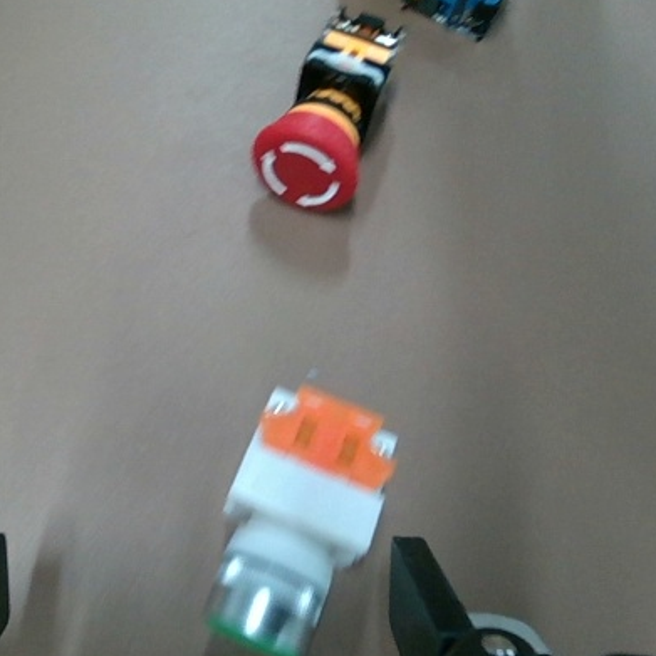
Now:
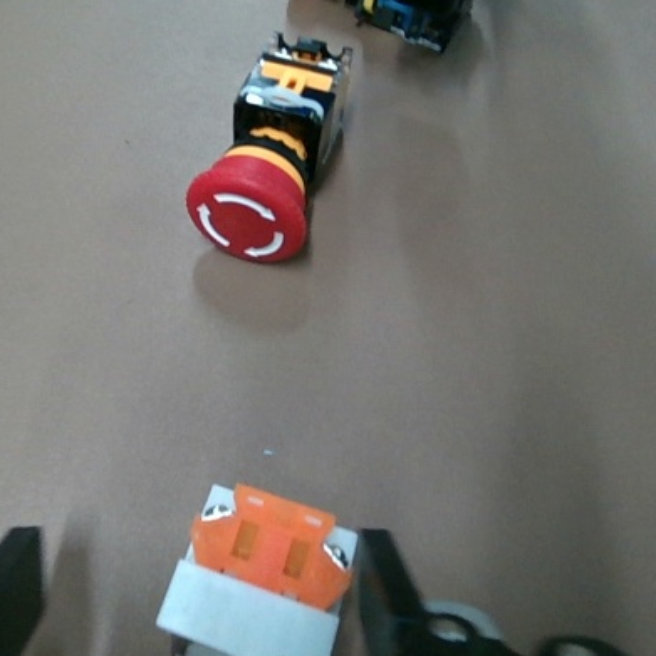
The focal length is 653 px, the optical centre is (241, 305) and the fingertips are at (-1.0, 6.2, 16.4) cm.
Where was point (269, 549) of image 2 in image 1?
[326, 440]
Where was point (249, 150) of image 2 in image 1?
[313, 108]
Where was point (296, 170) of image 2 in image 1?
[352, 130]
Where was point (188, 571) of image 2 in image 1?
[255, 456]
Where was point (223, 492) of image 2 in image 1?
[287, 392]
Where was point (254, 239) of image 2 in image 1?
[310, 187]
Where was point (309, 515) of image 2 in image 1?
[361, 415]
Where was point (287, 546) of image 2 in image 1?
[341, 438]
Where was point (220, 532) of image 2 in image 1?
[284, 424]
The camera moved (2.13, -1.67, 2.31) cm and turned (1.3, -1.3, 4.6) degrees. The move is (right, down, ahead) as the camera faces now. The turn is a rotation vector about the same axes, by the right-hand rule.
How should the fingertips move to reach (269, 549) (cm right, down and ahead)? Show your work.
Same point in image 1: (326, 440)
Lens distortion: small
Without the rotation = (326, 440) rotated by (-1.3, 1.3, -4.6) degrees = (353, 448)
Parallax in y = 448 − 549 = -101 px
Pixels from centre = 448 − 305 = 143 px
Depth = (focal length × move down − pixels from centre × move ahead) / parallax = (653 × (-1.67) − 143 × 2.31) / (-101) = (-1090.51 − 330.33) / (-101) = -1420.84 / (-101) = 14.1 cm
Right of the camera = (x − centre x) × depth / focal length = (269 − 241) × 14.1 / 653 = 0.6 cm
Down from the camera = (y − centre y) × depth / focal length = (549 − 305) × 14.1 / 653 = 5.3 cm
From the fingertips = (right, down, depth) − fingertips = (0.6, 5.3, 14.1) − (-1.0, 6.2, 16.4) = (1.6, -0.9, -2.3) cm
Between the fingers? maybe
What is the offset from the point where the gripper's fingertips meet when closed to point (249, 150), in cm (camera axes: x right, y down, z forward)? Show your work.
Same point in image 1: (313, 108)
Lens distortion: small
Without the rotation = (313, 108) rotated by (-1.3, 1.3, -4.6) degrees = (312, 118)
Parallax in x = 312 − 249 = 63 px
Pixels from centre = 312 − 241 = 71 px
Depth = (focal length × move right − pixels from centre × move ahead) / parallax = (653 × 2.13 − 71 × 2.31) / 63 = (1390.89 − 164.01) / 63 = 1226.88 / 63 = 19.5 cm
Right of the camera = (x − centre x) × depth / focal length = (249 − 241) × 19.5 / 653 = 0.2 cm
Down from the camera = (y − centre y) × depth / focal length = (150 − 305) × 19.5 / 653 = -4.6 cm
From the fingertips = (right, down, depth) − fingertips = (0.2, -4.6, 19.5) − (-1.0, 6.2, 16.4) = (1.2, -10.8, 3.1) cm
Between the fingers? no
